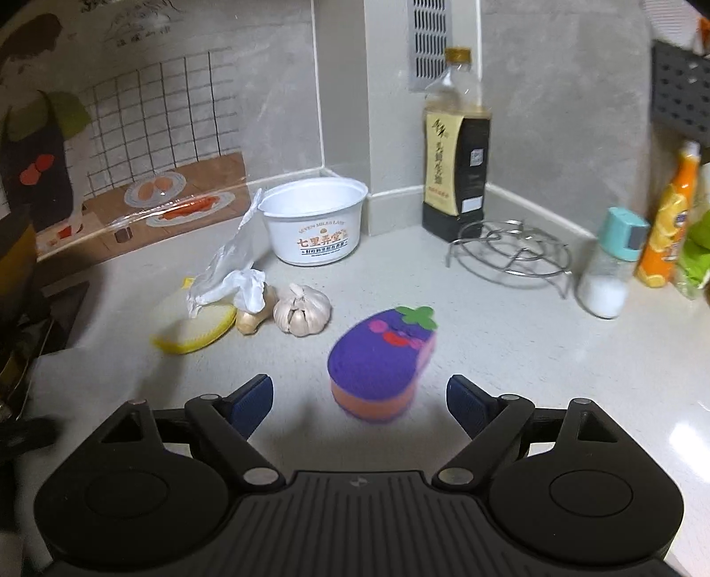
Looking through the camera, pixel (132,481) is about 4.5 centimeters away.
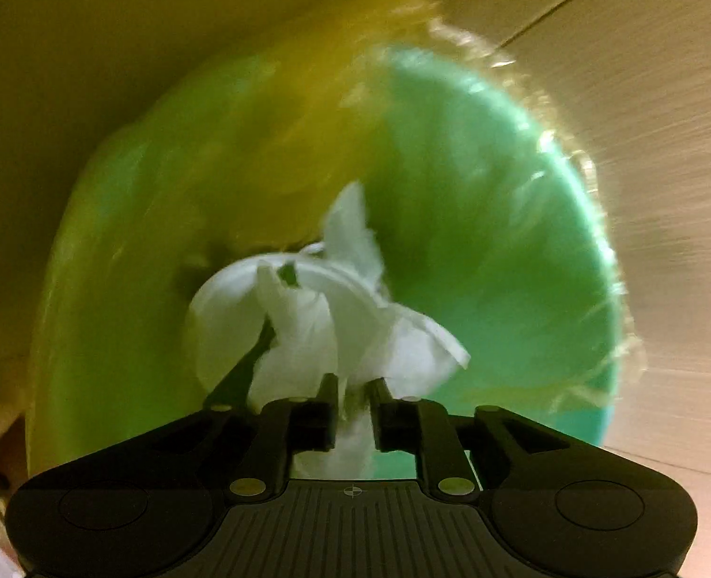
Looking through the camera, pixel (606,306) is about 18.8 centimeters away.
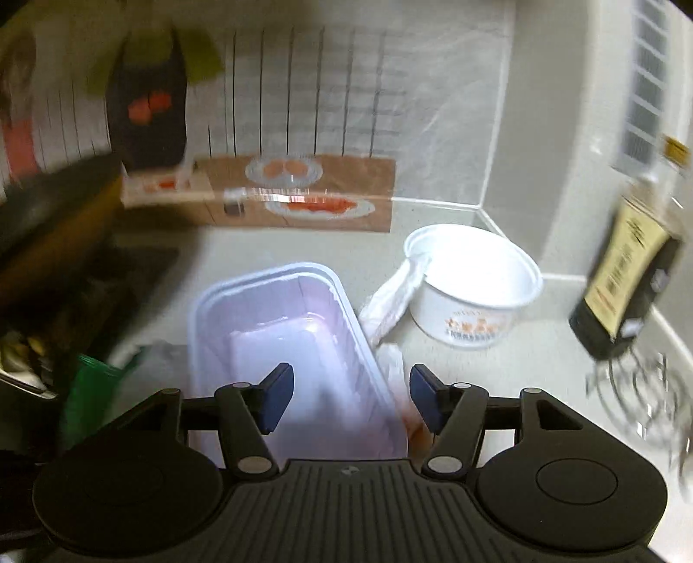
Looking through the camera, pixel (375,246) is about 44.7 centimeters away.
